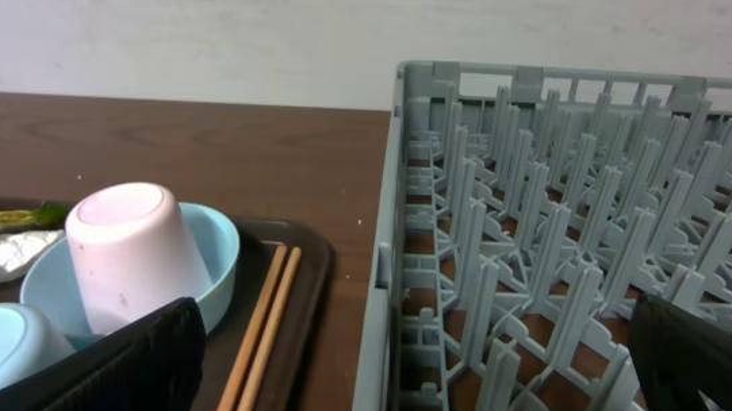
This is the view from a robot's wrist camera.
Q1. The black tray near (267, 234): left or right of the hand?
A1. left

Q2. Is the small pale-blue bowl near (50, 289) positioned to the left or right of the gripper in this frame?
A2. left

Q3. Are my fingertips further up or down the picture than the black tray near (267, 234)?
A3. down

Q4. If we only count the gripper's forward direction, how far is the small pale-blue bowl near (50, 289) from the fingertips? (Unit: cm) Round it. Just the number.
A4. 14

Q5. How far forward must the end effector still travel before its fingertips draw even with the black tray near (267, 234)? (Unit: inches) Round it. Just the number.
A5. 9

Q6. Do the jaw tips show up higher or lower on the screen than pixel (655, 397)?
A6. higher

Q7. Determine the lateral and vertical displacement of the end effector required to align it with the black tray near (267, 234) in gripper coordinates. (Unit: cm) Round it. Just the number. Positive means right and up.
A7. -12, -13

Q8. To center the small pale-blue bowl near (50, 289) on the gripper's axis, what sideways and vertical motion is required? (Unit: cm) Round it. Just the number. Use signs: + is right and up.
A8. -22, -10

